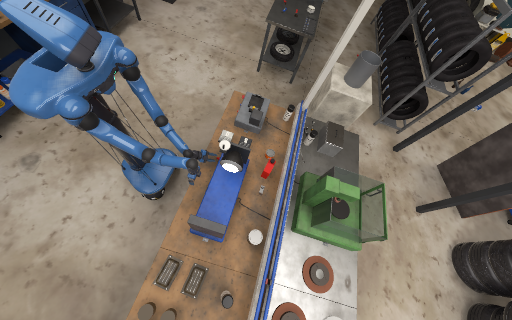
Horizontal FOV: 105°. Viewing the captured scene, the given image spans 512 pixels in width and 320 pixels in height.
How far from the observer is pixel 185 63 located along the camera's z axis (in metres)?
3.371

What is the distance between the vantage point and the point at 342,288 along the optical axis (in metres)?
1.444

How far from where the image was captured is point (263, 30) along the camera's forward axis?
4251mm

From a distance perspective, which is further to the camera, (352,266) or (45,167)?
(45,167)

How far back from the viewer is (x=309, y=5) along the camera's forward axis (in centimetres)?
315.0

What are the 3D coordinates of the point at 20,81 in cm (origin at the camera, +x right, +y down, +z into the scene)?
(-111.5, -37.2, 93.2)

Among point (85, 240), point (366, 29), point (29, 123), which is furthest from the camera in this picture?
point (366, 29)

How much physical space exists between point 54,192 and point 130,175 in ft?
2.838

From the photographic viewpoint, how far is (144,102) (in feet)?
4.495

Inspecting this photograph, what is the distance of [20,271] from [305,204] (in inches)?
104.44

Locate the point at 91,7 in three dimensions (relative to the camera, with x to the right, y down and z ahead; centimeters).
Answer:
(-268.6, -249.0, 321.3)

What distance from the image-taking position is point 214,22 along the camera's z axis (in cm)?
403.8

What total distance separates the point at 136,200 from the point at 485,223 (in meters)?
5.093

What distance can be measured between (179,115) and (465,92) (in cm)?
634.2

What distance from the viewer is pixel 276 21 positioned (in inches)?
112.50

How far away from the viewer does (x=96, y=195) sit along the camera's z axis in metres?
2.208

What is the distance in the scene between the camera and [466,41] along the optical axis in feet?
7.844

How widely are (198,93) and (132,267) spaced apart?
245.6 centimetres

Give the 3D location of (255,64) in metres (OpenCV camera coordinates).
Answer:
(-0.009, -1.801, 3.711)

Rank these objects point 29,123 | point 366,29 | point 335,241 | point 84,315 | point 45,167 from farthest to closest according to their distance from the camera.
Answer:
1. point 366,29
2. point 29,123
3. point 45,167
4. point 84,315
5. point 335,241

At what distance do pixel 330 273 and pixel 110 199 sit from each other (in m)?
2.353

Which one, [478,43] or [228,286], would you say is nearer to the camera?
[228,286]

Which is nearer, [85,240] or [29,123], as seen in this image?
[85,240]
